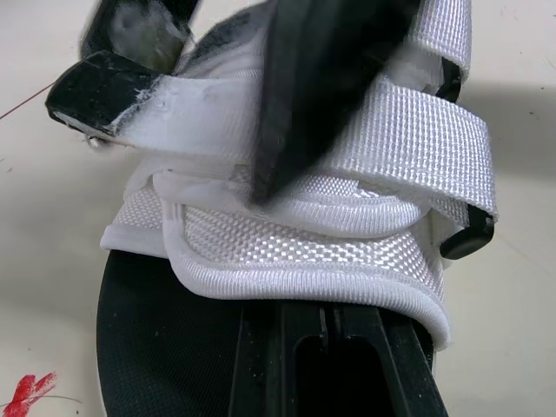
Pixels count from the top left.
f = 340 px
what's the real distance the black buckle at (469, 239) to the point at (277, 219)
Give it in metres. 0.042 metres
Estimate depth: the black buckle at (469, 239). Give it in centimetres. 7.3 centimetres
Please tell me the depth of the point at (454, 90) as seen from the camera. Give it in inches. 3.5 inches
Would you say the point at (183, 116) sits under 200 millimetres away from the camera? yes
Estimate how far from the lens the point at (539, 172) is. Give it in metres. 0.133 metres
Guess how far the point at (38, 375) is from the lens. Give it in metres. 0.102 metres
